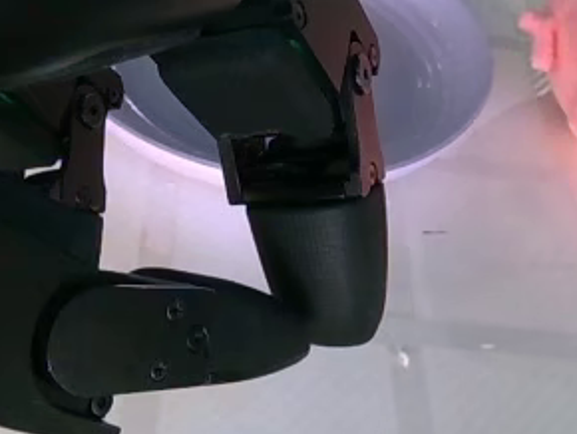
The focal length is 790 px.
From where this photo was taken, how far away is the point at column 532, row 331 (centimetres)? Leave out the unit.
29.3
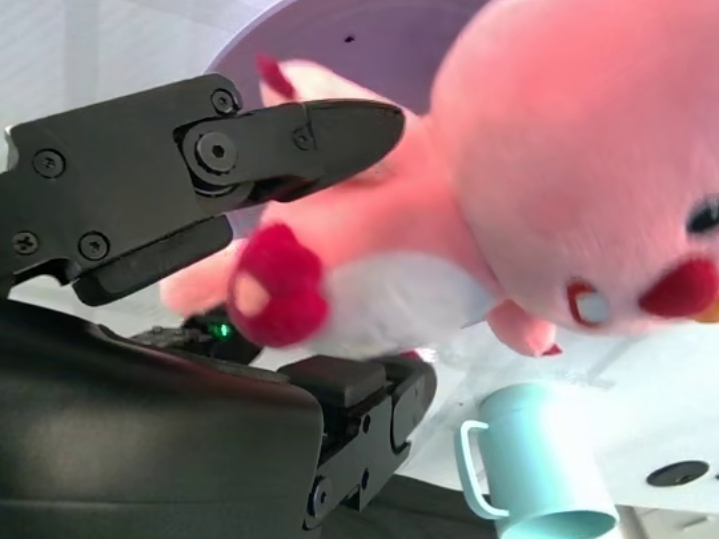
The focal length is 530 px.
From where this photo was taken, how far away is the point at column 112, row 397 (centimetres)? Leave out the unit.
5.9
